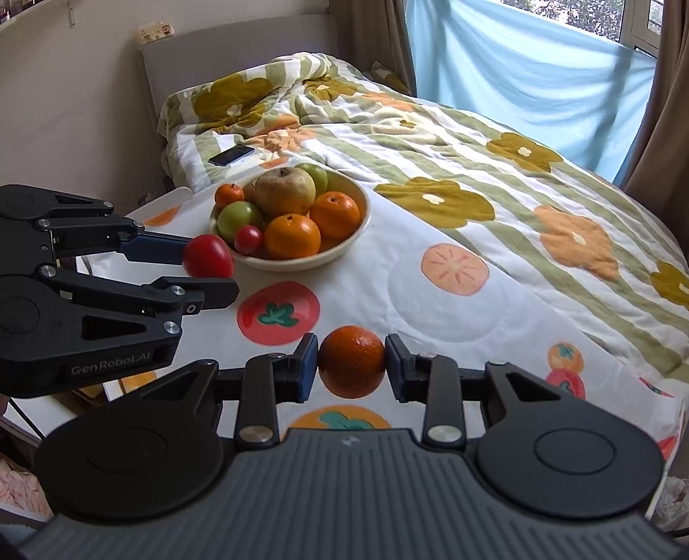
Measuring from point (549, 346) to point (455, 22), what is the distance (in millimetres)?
1638

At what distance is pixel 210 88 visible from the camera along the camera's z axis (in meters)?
0.916

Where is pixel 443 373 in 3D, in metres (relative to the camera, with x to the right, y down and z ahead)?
(0.029, 0.033, 0.091)

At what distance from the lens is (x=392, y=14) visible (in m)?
1.300

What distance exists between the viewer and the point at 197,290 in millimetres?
149

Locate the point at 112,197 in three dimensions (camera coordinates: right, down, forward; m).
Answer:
(-1.043, -0.296, 1.116)

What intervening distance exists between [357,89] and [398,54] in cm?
48.1

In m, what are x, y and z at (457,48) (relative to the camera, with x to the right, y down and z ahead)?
(0.556, -1.106, 1.303)

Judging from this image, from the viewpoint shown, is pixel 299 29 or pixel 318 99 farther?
pixel 299 29

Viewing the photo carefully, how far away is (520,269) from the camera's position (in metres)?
0.611

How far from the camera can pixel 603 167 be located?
1097 millimetres

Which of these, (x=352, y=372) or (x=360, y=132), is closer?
(x=352, y=372)

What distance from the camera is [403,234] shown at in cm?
40.6

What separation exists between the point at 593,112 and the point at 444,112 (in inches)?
28.68

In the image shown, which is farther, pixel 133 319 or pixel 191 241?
pixel 191 241

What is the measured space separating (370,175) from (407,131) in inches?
12.87

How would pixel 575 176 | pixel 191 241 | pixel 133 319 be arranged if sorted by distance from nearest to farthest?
pixel 133 319 < pixel 191 241 < pixel 575 176

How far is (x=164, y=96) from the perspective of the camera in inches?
39.62

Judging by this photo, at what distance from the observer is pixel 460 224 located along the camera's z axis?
0.692 m

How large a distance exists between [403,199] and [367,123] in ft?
1.627

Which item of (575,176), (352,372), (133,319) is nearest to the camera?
(133,319)

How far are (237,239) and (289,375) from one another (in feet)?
0.823

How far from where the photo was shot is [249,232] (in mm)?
326
